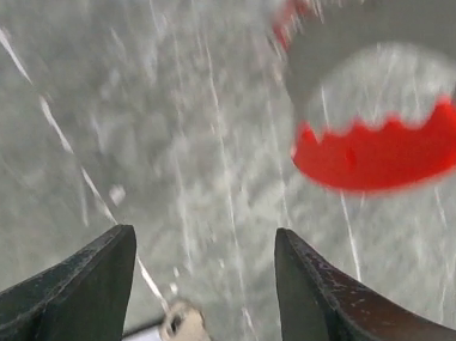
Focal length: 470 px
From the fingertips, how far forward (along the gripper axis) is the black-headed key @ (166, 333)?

It's 19 millimetres.

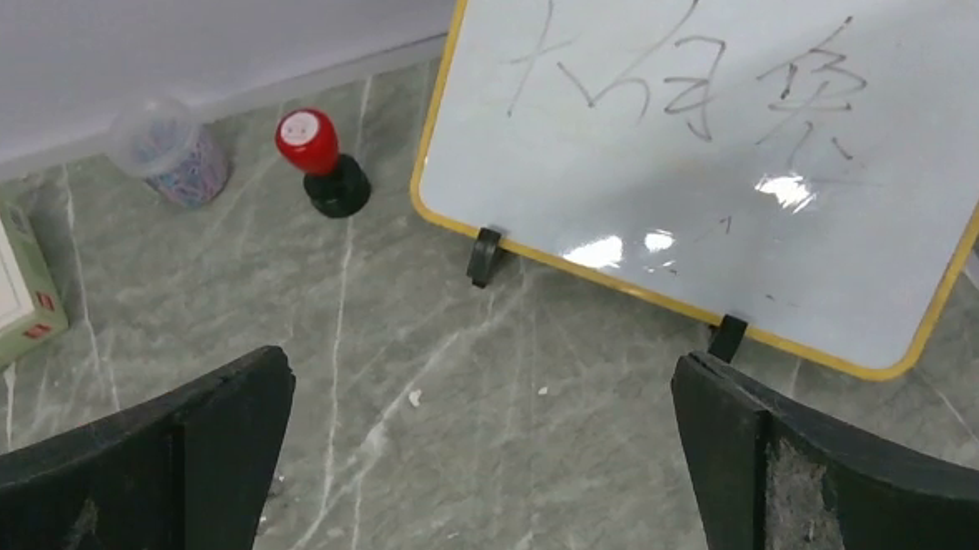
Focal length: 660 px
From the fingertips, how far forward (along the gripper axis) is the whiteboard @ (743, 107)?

It's 209 millimetres.

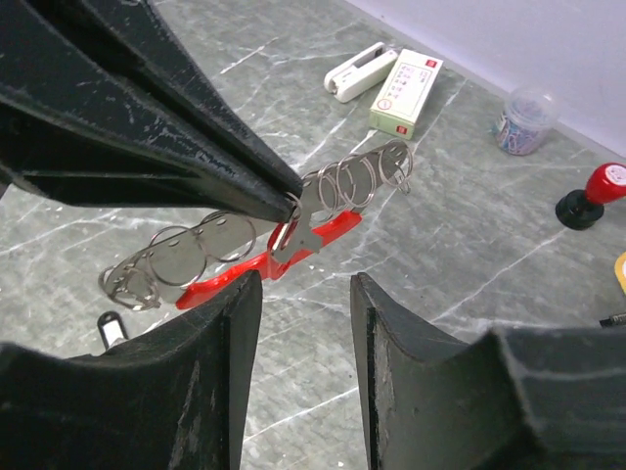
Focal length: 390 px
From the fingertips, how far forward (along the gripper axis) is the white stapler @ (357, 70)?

It's 390 millimetres.

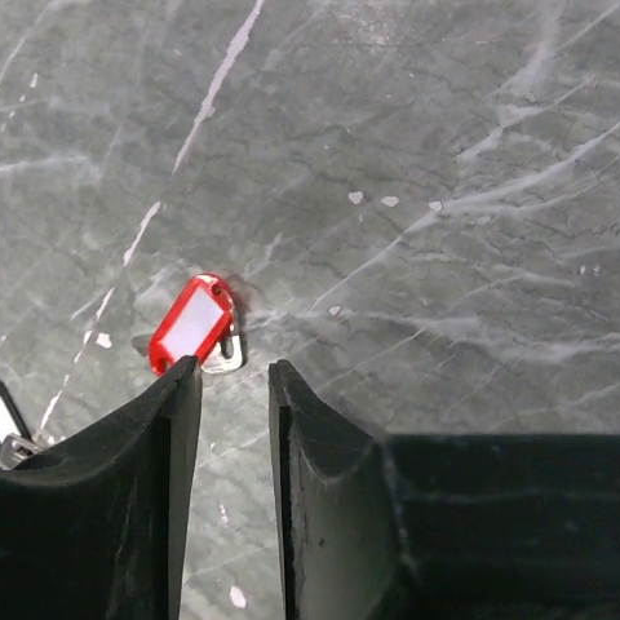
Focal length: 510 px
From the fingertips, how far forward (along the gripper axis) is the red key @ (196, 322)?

It's 29 millimetres.

